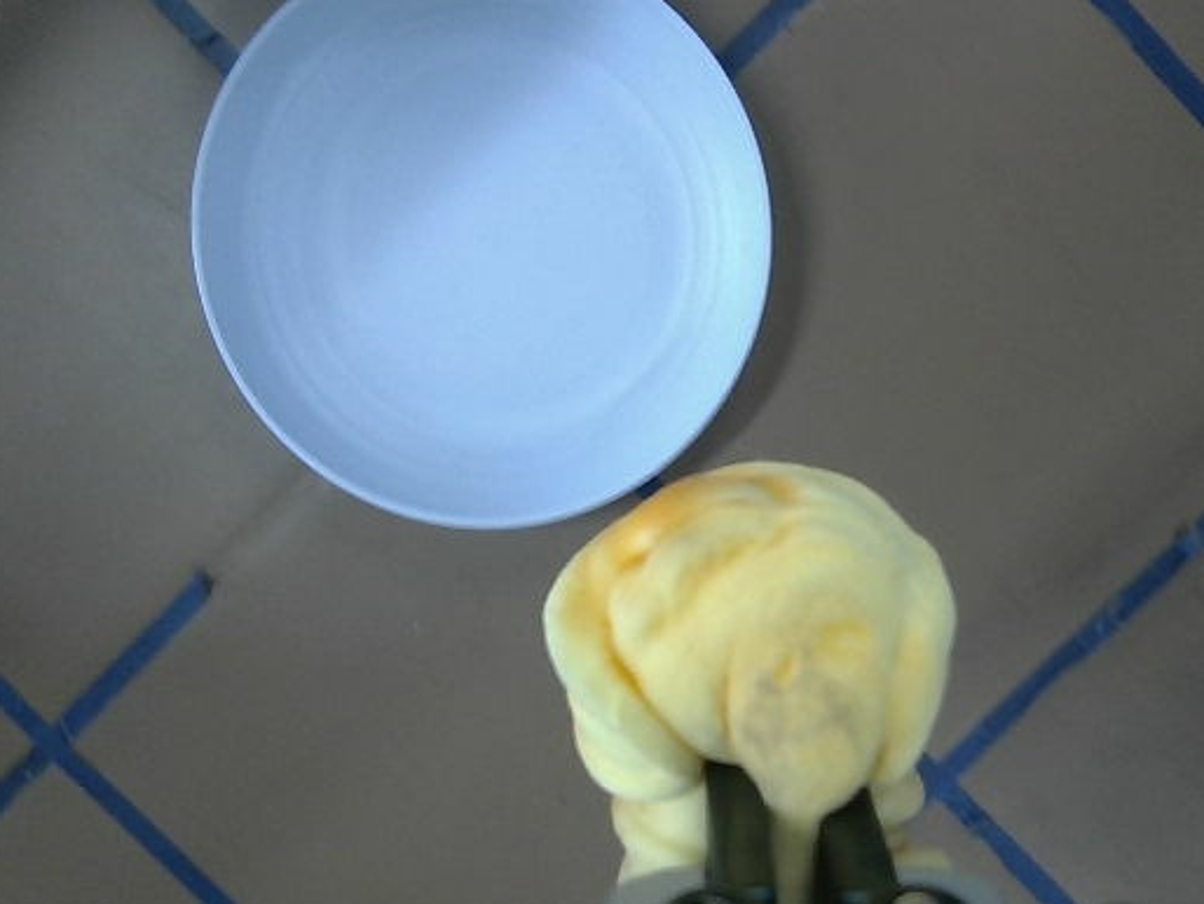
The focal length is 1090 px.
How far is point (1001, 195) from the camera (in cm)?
39.2
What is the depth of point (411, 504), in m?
0.387
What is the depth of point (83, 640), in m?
0.419
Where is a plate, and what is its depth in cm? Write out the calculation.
Location: (481, 209)
Edge pixels: (193, 229), (769, 229)
Size in pixels = 769 − 193 = 576 px
True size ≈ 19.8 cm
Distance = focal length × true size / size in pixels = 1090 × 19.8 / 576 = 37.5 cm
